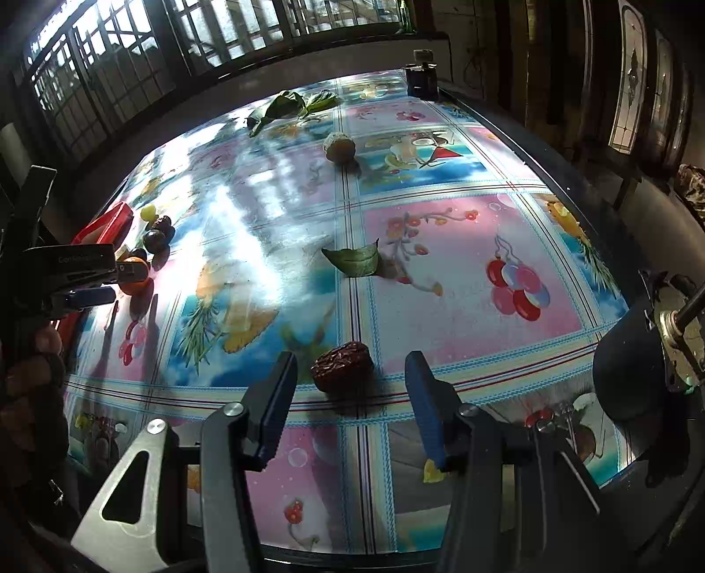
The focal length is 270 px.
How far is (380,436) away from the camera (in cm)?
10.8

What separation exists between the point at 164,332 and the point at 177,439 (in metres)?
0.142

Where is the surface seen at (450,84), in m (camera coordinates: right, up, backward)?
(0.193, 0.392, -0.380)

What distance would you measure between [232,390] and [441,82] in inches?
22.81

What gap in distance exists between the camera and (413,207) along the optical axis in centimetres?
19.3

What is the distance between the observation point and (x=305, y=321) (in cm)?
15.3

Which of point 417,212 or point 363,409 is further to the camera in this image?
point 417,212

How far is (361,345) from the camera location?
4.76 inches

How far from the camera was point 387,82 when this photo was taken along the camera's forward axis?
0.433m

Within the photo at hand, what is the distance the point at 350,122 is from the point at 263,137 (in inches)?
5.64

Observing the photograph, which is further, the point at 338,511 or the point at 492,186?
the point at 492,186

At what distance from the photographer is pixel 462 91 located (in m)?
0.356

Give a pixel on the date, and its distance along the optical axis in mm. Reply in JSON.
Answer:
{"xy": [342, 367], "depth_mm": 114}

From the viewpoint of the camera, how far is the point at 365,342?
13.8cm

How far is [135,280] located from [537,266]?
0.308 metres

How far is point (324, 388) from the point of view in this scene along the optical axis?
0.116 m

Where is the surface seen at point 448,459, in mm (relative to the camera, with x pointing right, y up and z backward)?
(28, -47, -61)

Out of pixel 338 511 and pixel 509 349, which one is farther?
pixel 509 349
